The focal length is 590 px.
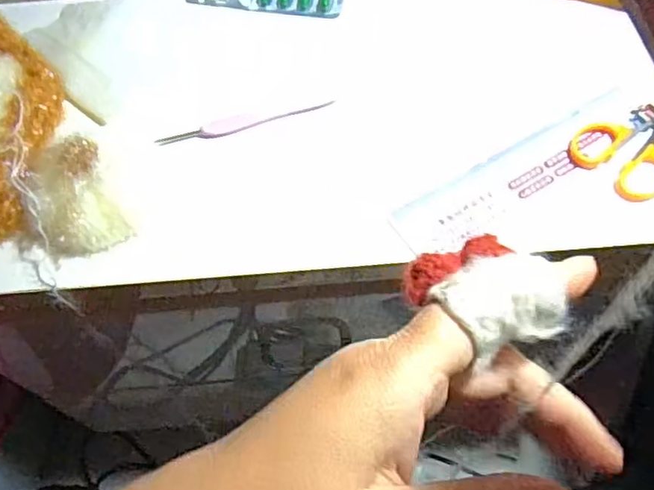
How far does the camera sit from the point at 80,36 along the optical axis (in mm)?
401

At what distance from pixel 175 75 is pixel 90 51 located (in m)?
0.062

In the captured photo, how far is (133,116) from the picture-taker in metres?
0.391

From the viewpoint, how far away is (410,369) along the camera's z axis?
188 mm

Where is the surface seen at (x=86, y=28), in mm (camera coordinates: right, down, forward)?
(-175, -158, 404)

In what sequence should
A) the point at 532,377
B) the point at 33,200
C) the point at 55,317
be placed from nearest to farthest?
the point at 532,377
the point at 33,200
the point at 55,317

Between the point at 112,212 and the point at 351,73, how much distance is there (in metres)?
0.195

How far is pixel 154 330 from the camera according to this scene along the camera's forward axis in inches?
31.49

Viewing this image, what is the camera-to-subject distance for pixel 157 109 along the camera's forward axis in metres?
0.399

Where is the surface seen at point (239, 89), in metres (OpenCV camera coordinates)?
(-0.063, -0.112, 0.412)

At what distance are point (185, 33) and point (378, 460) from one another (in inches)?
13.77

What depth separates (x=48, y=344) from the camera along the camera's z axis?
66.4 cm

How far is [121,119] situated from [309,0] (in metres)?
0.173

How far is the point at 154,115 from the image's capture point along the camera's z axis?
396 millimetres

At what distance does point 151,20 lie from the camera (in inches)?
16.50

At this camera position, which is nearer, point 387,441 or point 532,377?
point 387,441

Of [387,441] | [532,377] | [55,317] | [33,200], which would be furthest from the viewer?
[55,317]

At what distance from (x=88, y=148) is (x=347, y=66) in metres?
0.194

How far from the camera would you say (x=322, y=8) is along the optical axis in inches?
17.23

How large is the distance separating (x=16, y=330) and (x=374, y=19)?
18.89 inches

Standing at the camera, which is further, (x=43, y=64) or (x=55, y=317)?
(x=55, y=317)

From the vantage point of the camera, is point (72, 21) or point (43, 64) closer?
point (43, 64)

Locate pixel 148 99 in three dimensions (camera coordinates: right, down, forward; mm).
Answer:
(-126, -103, 398)
